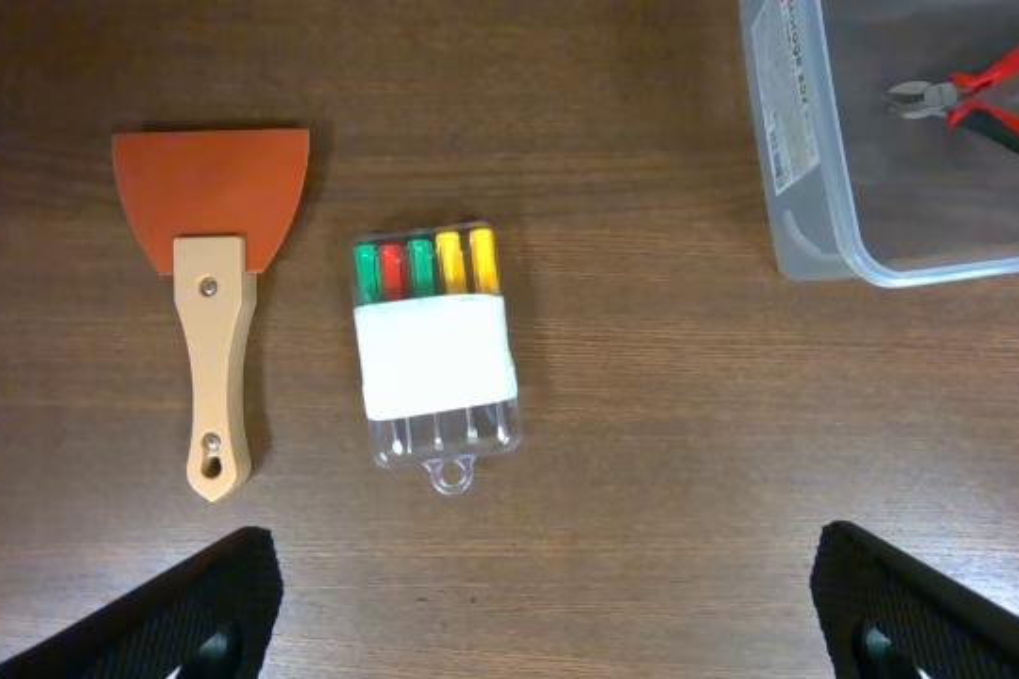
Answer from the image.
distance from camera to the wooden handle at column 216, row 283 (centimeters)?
Around 29.8 cm
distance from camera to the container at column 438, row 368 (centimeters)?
Around 28.2 cm
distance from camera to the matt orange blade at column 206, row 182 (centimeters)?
Around 29.9 cm
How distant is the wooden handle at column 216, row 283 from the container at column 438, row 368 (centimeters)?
Around 12.0 cm
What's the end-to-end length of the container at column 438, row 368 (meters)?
Around 0.130 m
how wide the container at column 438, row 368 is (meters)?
Around 0.068 m
